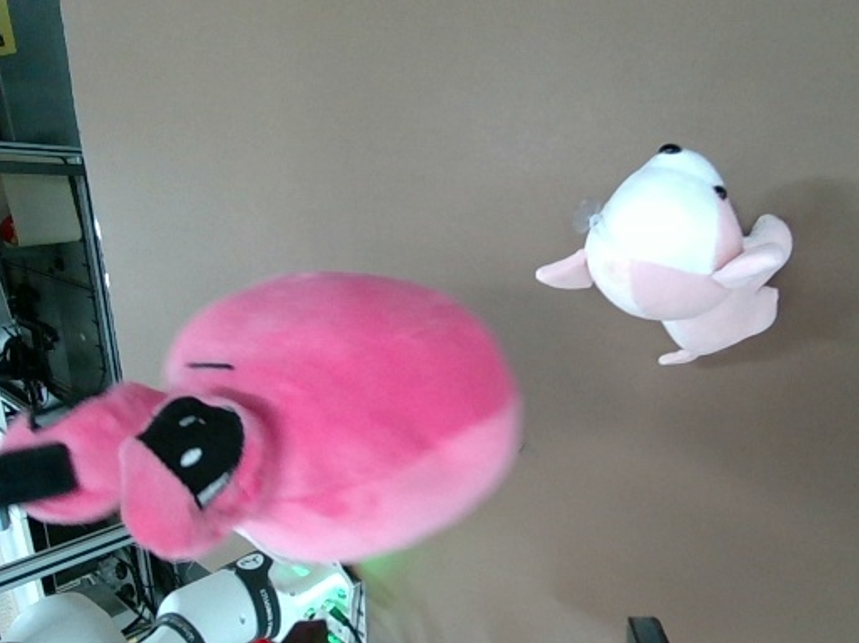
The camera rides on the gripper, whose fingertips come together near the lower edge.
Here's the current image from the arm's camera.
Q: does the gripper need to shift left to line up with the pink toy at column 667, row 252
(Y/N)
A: N
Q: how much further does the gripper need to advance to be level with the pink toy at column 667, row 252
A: 260 mm
